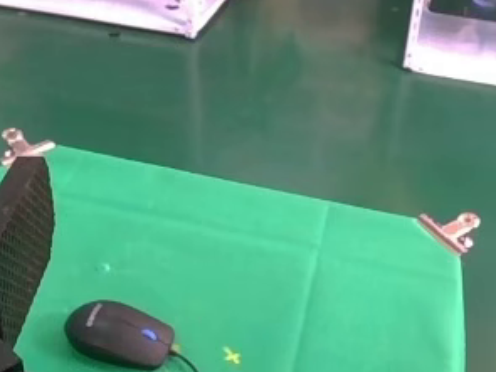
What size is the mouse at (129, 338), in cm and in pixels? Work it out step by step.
True span ~ 9.9 cm
Opposite edges: (69, 318), (168, 351)
Apparent span = sqrt((168 - 69)**2 + (351 - 318)**2) = 104 px
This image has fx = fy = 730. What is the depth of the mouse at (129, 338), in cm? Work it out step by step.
Distance from the camera = focal length * true span / apparent span = 730 * 9.9 / 104 = 69.5 cm
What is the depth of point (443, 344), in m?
0.73
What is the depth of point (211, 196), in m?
0.90
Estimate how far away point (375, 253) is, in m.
0.83
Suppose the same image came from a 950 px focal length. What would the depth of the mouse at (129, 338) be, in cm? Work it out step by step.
Distance from the camera = focal length * true span / apparent span = 950 * 9.9 / 104 = 90.4 cm
